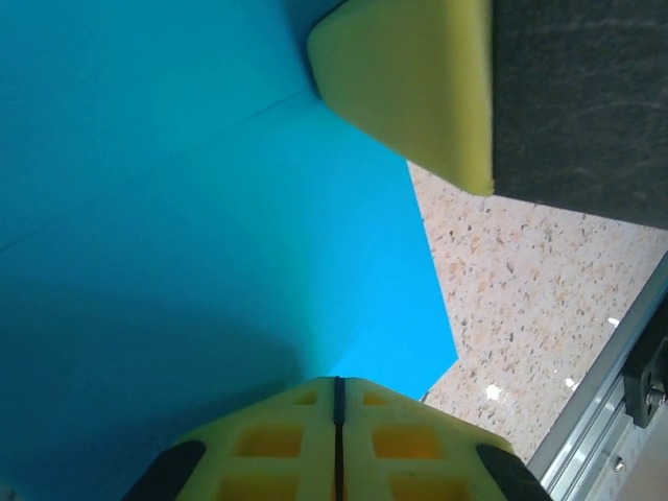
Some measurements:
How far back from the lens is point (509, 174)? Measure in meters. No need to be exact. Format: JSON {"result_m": 0.06}
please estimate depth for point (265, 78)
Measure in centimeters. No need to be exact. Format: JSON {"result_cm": 8}
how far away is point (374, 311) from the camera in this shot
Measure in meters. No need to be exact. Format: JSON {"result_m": 0.11}
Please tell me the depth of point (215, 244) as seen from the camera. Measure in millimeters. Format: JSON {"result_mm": 76}
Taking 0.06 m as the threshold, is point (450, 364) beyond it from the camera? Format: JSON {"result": true}
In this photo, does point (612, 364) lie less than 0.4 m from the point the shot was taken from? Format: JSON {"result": true}
